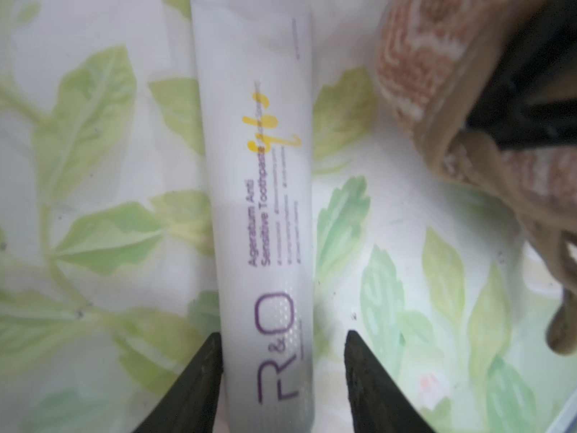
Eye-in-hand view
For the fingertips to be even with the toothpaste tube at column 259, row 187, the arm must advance 0.011 m.
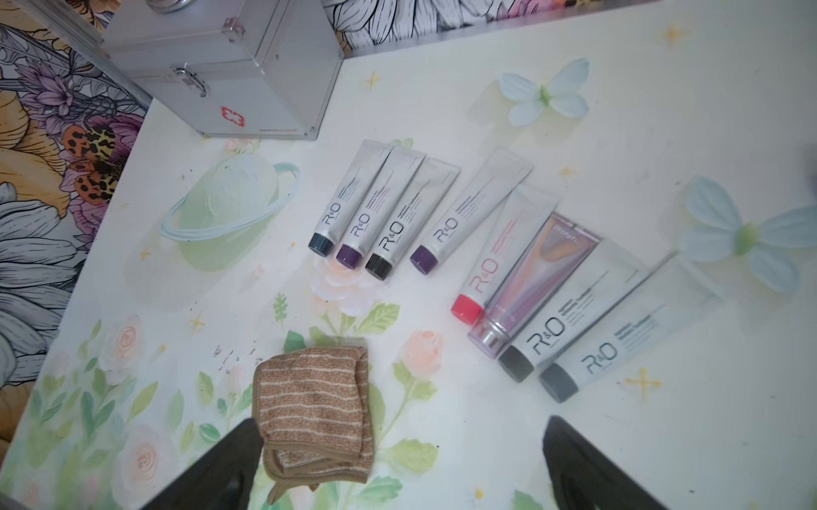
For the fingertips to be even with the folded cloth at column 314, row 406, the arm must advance 0.139 m.
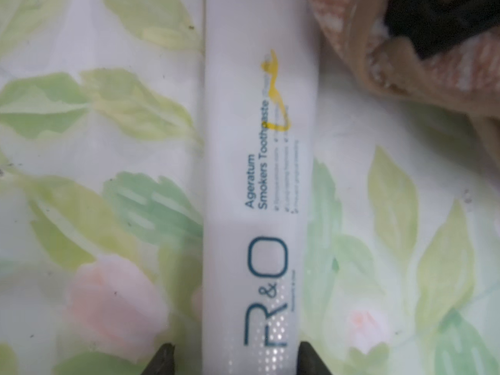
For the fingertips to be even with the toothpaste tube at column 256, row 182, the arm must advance 0.021 m.
